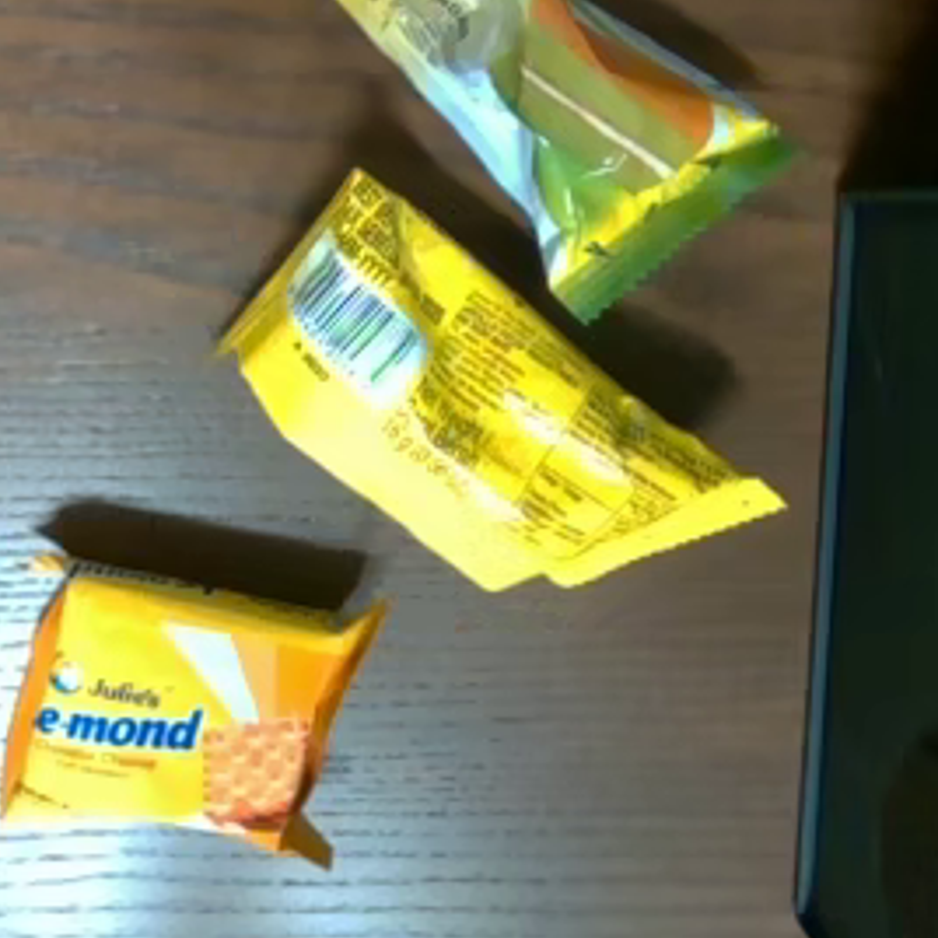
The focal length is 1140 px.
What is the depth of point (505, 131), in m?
0.221
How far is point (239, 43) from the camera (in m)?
0.234
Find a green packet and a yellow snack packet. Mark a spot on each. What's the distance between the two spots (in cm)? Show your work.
Green packet: at (617, 141), depth ≈ 21.1 cm
Yellow snack packet: at (425, 386), depth ≈ 21.9 cm
Offset across the image ≈ 5.8 cm
Depth offset = 21.9 - 21.1 = 0.8 cm
Total distance = √(offset across the image² + depth offset²) = √(5.8² + 0.8²) = 5.9 cm
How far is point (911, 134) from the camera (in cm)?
25.1
